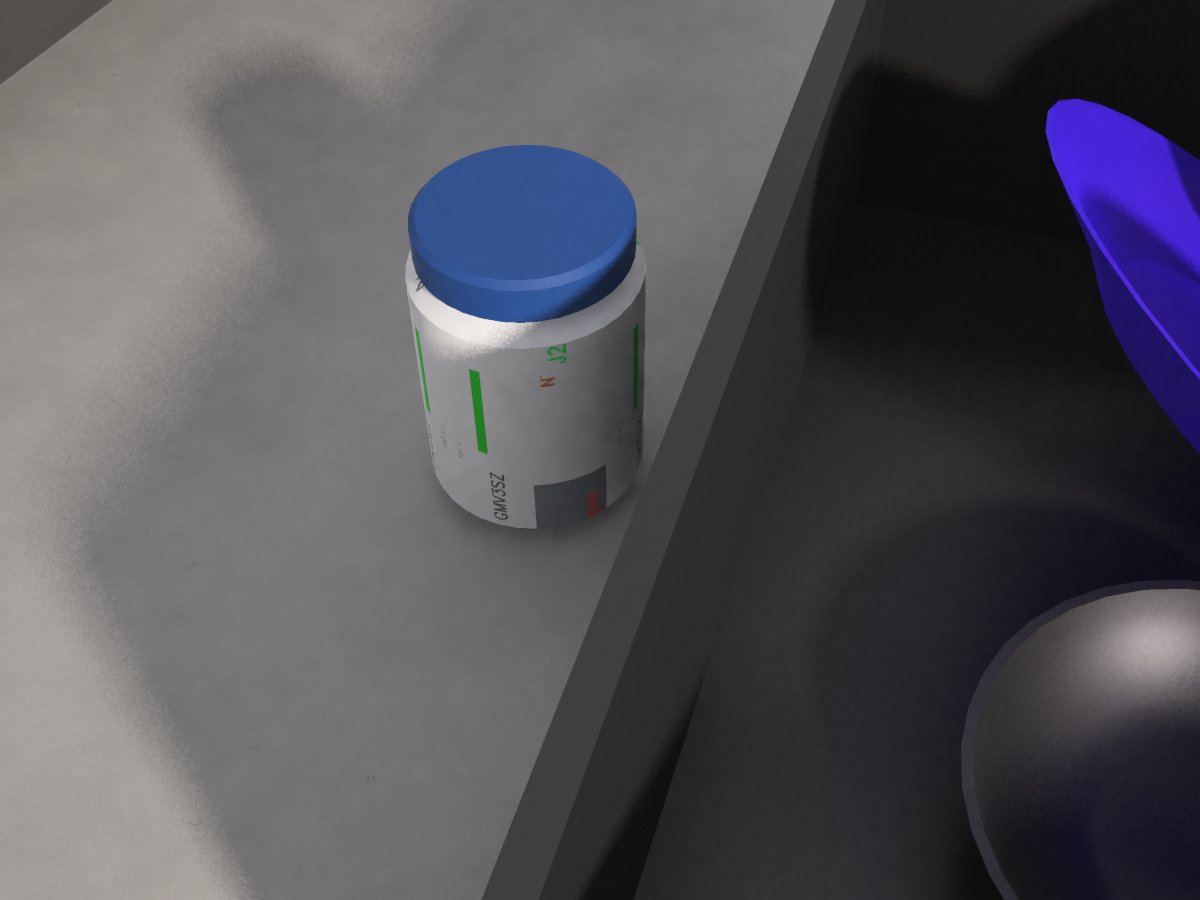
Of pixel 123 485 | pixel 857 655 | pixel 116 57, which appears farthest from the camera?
pixel 116 57

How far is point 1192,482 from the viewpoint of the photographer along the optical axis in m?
0.452

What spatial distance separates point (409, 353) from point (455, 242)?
124mm

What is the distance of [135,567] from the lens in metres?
0.438

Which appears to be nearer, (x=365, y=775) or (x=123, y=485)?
(x=365, y=775)

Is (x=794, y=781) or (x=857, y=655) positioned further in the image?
(x=857, y=655)

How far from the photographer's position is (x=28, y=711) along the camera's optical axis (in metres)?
0.405

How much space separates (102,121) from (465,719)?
1.097 feet

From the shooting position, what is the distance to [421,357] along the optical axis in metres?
0.411

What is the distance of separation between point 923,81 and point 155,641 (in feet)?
1.041

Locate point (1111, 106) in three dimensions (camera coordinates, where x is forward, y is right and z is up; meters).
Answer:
(0.487, 0.174, 0.117)

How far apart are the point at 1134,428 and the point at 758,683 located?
6.37 inches

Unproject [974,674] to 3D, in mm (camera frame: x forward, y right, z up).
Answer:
(405, 106, -63)

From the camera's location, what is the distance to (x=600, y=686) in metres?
0.267

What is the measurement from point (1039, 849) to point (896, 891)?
37 millimetres

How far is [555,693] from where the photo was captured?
0.406m

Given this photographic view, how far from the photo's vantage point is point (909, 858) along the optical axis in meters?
0.368

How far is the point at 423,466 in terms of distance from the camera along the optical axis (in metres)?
0.465

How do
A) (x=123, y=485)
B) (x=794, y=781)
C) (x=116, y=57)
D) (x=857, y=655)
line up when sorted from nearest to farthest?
(x=794, y=781) < (x=857, y=655) < (x=123, y=485) < (x=116, y=57)

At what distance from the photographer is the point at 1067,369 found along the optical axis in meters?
0.486

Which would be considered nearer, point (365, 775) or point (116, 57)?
point (365, 775)

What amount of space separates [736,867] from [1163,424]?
0.214m

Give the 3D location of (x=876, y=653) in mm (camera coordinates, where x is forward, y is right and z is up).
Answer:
(410, 79, -58)
